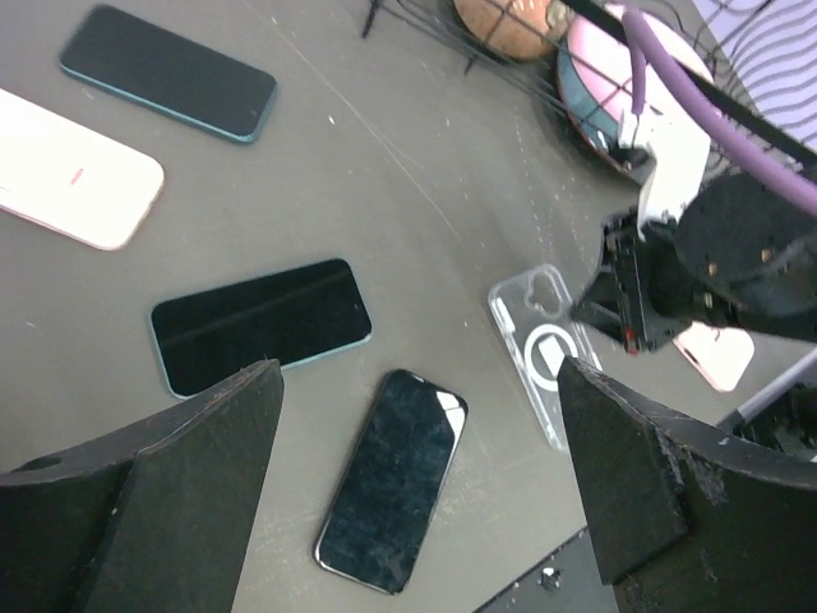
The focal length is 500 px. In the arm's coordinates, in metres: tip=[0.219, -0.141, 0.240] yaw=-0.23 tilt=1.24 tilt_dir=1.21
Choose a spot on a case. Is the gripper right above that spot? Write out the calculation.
Case: at (529, 305)
Going straight down, the gripper lands at: (312, 437)
Offset right in the image ≈ 0.184 m
Offset up in the image ≈ 0.119 m
Image right, in the arm's axes = (cos(yaw), sin(yaw)) = (cos(-0.23), sin(-0.23)) = (0.974, -0.228)
Image up, in the arm's axes = (-sin(yaw), cos(yaw)) = (0.228, 0.974)
Move = offset right × image right + offset up × image up = 0.184 × (0.974, -0.228) + 0.119 × (0.228, 0.974) = (0.206, 0.074) m
Goal = tip + move = (0.219, -0.141) + (0.206, 0.074) = (0.425, -0.067) m
Length of the move = √(0.206² + 0.074²) = 0.219 m
Lined up (within 0.02 m)? 0.219 ≥ 0.02, so no
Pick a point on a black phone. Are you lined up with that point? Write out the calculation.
Black phone: at (296, 316)
Going straight down, the gripper lands at: (312, 437)
Offset right in the image ≈ -0.019 m
Offset up in the image ≈ 0.085 m
Image right, in the arm's axes = (cos(yaw), sin(yaw)) = (cos(-0.23), sin(-0.23)) = (0.974, -0.228)
Image up, in the arm's axes = (-sin(yaw), cos(yaw)) = (0.228, 0.974)
Move = offset right × image right + offset up × image up = -0.019 × (0.974, -0.228) + 0.085 × (0.228, 0.974) = (0.001, 0.087) m
Goal = tip + move = (0.219, -0.141) + (0.001, 0.087) = (0.220, -0.054) m
Length of the move = √(0.001² + 0.087²) = 0.087 m
Lined up (within 0.02 m)? 0.087 ≥ 0.02, so no
